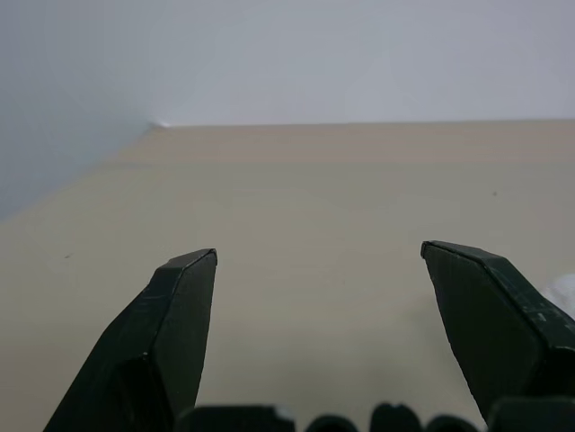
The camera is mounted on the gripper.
Along the camera's viewing axis, the point at (490, 301) is 0.071 meters out.
The Euclidean distance from the point at (490, 301) to the point at (470, 269) measures 0.009 meters.
The distance between the lens and the point at (214, 407) is 0.049 meters.
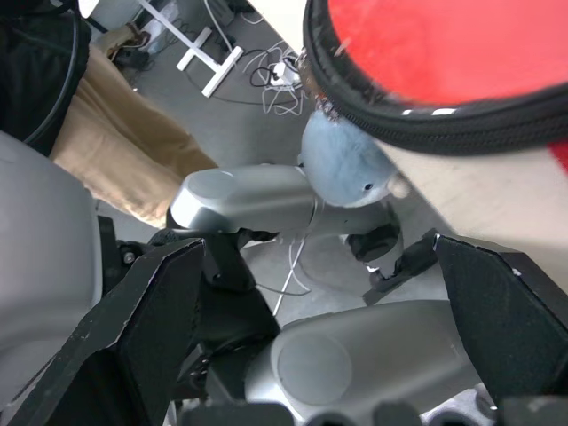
Along the camera's viewing axis, the point at (303, 306) is 1.043 meters out.
The Euclidean distance from the point at (303, 306) to the point at (98, 166) measures 0.663 meters.
The distance between the lens and the point at (102, 303) is 0.068 meters.
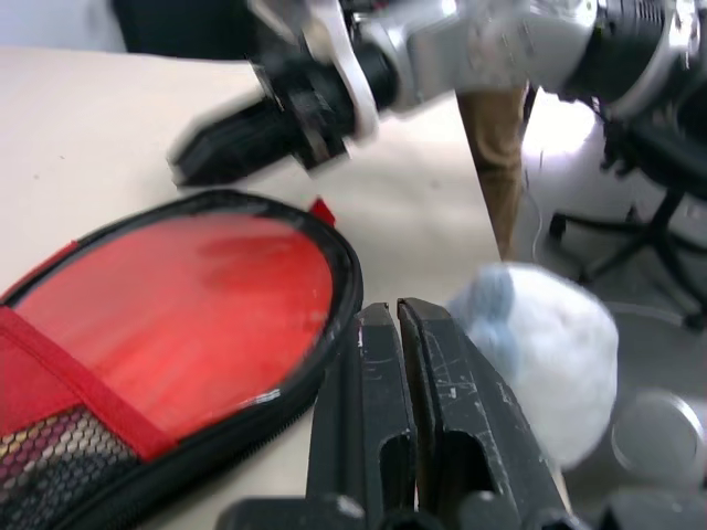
Along the camera's viewing axis, the point at (687, 318) is 1.145 meters out.
The Euclidean distance from the point at (687, 318) to the point at (50, 448) measures 1.412 meters.
The distance between the lens and the point at (50, 448) is 0.156 meters.
